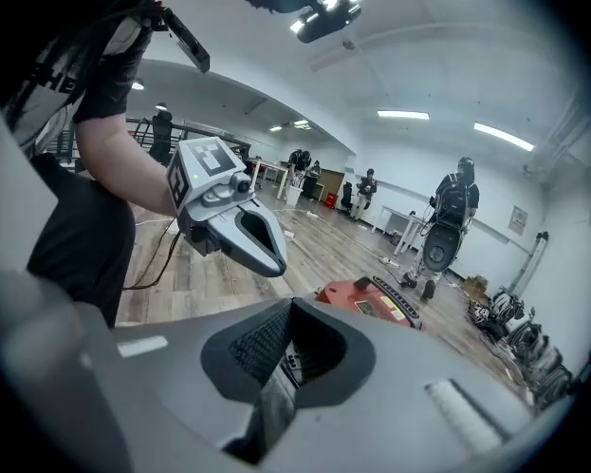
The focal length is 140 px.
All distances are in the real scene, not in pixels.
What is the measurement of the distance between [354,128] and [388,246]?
3.737 m

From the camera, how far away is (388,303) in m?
0.264

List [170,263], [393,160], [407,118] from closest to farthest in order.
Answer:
[170,263] → [407,118] → [393,160]

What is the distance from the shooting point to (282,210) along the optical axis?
198.7cm

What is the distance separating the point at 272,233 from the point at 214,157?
13.3cm

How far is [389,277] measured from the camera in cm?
144.6

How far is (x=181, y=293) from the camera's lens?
47.2 centimetres

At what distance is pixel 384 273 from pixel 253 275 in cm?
148.6

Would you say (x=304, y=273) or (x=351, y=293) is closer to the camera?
(x=351, y=293)

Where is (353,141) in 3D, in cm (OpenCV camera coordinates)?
(192.0, -312.9, 400.3)

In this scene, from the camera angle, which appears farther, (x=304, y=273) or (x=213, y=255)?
(x=304, y=273)

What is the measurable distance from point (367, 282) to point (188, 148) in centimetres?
37.2

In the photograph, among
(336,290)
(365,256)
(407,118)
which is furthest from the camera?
(407,118)

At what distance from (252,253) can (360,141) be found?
5562 millimetres

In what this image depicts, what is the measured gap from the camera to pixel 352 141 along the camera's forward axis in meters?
4.014

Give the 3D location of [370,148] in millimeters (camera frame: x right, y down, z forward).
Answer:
(2715, -3141, 4327)

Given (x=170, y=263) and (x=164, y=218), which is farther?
(x=164, y=218)

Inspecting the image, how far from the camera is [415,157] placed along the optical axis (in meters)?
3.134

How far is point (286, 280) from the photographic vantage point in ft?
2.624

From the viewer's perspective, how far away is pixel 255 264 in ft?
0.541

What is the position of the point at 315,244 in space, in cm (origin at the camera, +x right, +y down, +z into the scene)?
(19.6, 8.0, 140.4)

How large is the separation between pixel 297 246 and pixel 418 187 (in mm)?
4240

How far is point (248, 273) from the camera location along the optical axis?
0.734 metres
